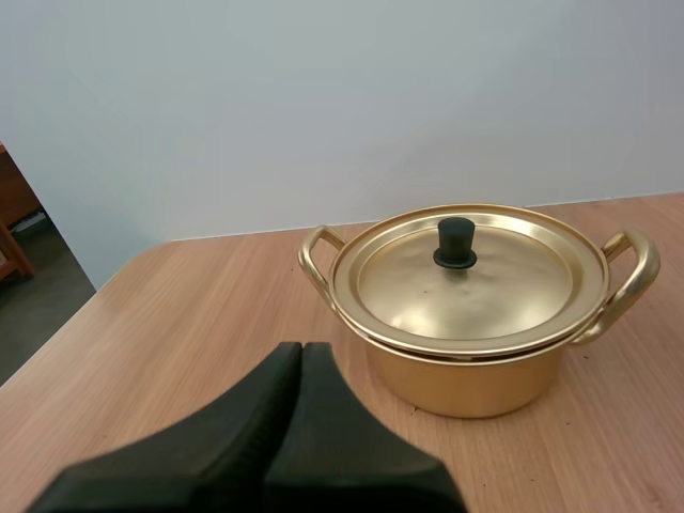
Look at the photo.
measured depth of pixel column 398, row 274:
0.269 meters
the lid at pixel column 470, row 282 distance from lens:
0.243 meters
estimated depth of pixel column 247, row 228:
0.520 meters
